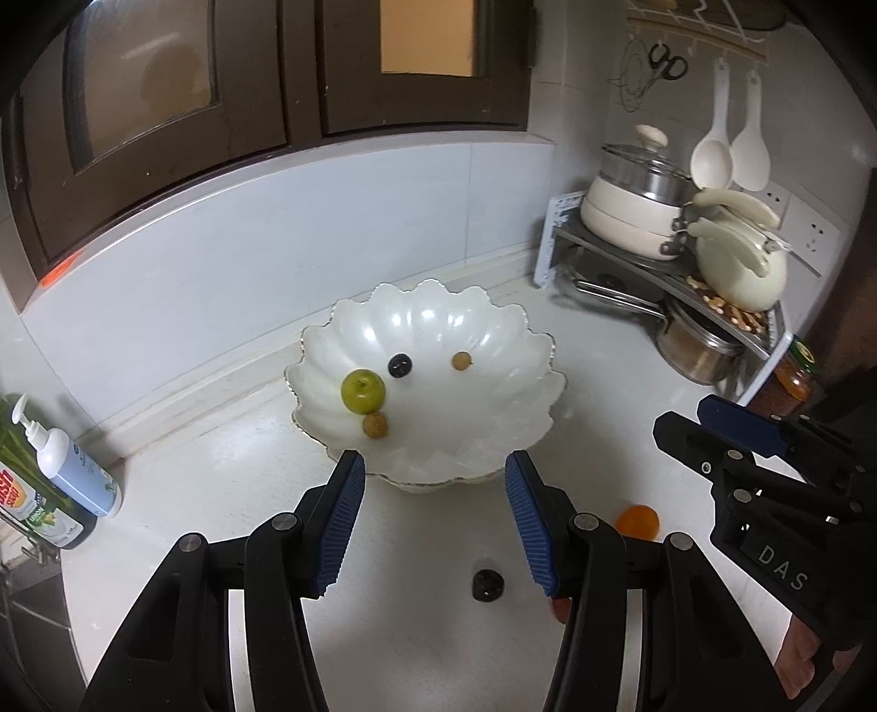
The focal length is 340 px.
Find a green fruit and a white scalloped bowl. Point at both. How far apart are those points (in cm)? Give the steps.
Green fruit: at (363, 391), depth ≈ 33.5 cm
White scalloped bowl: at (455, 424), depth ≈ 36.0 cm
Difference across the image ≈ 10.0 cm
Depth difference = 36.0 - 33.5 = 2.5 cm
Straight-line distance = sqrt(difference across the image^2 + depth difference^2) = sqrt(10.0^2 + 2.5^2) = 10.3 cm
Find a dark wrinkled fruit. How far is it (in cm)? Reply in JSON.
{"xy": [400, 364], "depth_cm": 38.8}
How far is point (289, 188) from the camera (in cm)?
28.6
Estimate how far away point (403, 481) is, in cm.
26.4
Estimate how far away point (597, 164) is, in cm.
52.3
